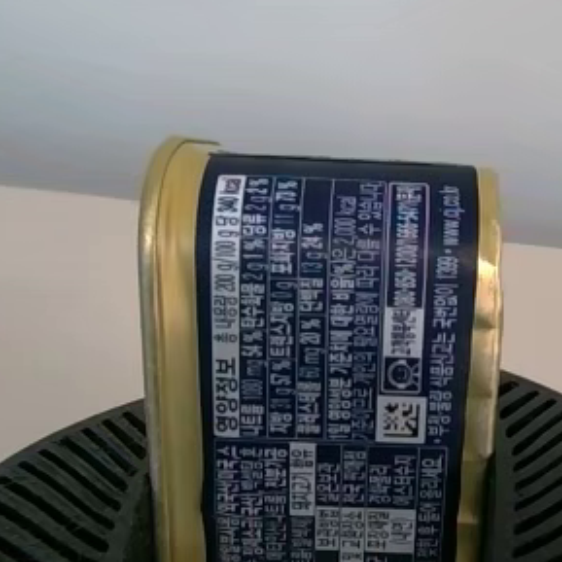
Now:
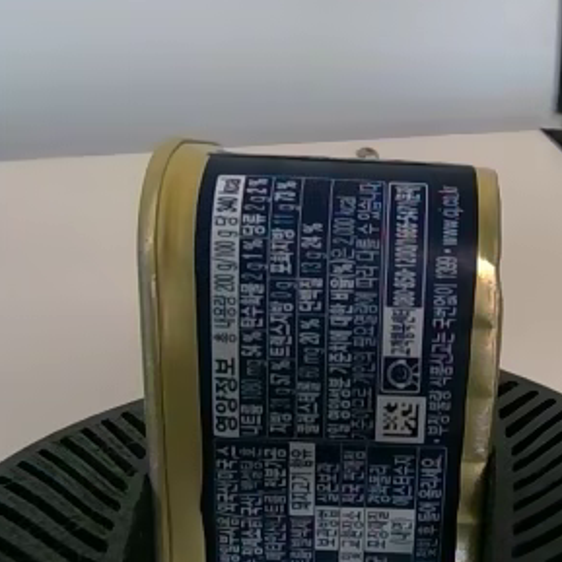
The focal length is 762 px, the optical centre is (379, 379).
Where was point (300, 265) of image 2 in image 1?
moved
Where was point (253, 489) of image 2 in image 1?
moved
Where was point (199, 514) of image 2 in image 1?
moved
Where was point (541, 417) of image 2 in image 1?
on the gripper
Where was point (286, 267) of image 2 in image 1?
moved
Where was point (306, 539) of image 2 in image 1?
moved
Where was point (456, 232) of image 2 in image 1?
moved
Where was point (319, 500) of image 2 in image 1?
moved
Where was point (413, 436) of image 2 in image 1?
moved
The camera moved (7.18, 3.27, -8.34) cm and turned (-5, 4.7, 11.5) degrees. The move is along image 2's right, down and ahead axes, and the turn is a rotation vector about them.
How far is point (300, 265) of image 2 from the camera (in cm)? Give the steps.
Match in image 1: it moved, so can't triangulate
Depth by eye ≈ 9.9 cm
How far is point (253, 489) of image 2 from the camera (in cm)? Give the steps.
Match in image 1: it moved, so can't triangulate
Depth by eye ≈ 10.5 cm
